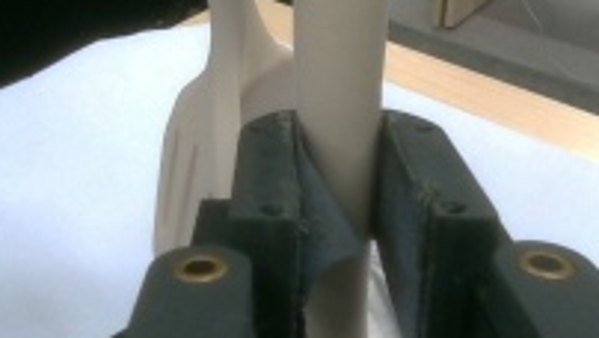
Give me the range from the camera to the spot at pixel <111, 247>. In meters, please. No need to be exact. 0.40 meters
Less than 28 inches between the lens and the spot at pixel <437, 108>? yes
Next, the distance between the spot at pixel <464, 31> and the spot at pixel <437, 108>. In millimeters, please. 1272 millimeters
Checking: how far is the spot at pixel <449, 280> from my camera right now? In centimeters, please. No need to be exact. 8 centimeters
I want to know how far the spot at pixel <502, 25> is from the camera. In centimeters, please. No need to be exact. 170 centimeters
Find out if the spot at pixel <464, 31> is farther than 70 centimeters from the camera yes
